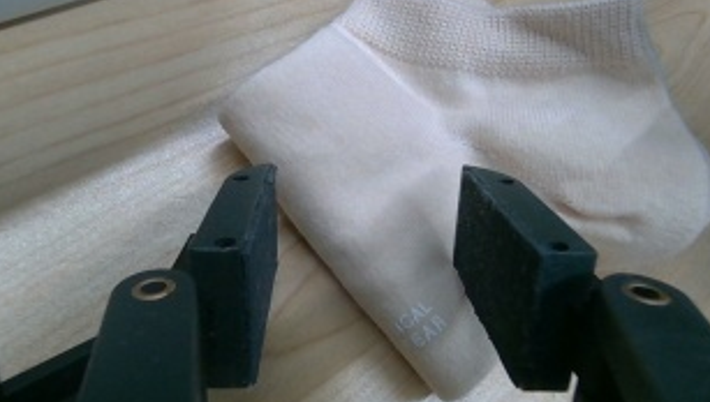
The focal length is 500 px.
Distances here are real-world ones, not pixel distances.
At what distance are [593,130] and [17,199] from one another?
13.3 centimetres

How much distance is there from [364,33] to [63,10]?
73 millimetres

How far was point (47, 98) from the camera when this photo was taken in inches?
4.15

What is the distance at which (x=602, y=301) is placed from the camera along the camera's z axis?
0.07m

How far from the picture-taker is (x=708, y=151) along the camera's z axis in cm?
19.3

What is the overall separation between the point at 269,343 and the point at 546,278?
0.195 ft

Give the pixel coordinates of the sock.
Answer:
(475, 132)

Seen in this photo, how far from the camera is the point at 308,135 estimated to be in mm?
99

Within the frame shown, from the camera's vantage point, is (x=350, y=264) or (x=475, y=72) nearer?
(x=350, y=264)

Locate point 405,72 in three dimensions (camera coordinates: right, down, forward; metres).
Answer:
(0.012, -0.031, 0.120)

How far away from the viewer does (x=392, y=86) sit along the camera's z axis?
0.12m

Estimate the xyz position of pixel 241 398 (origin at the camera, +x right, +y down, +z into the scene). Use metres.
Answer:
(-0.022, 0.039, 0.099)

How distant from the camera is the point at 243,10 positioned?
0.14 metres

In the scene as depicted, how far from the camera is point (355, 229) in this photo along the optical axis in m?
0.10

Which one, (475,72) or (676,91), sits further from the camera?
(676,91)

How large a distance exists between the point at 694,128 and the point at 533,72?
0.11 metres

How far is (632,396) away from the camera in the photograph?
0.187ft

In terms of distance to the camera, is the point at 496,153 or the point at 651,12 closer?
the point at 496,153
